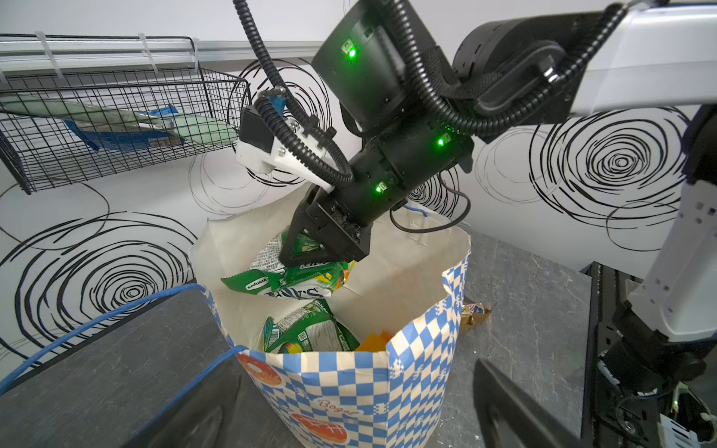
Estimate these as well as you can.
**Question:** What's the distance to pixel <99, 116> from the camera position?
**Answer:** 10.8 inches

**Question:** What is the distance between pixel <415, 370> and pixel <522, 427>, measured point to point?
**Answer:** 5.2 inches

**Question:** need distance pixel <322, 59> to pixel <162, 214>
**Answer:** 20.4 inches

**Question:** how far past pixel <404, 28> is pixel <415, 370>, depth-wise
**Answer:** 1.3 inches

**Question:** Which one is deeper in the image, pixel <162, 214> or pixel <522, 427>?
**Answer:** Pixel <162, 214>

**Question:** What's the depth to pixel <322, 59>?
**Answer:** 6.9 inches

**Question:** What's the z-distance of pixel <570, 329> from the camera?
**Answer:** 19.4 inches

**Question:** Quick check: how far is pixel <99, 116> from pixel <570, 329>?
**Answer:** 31.3 inches

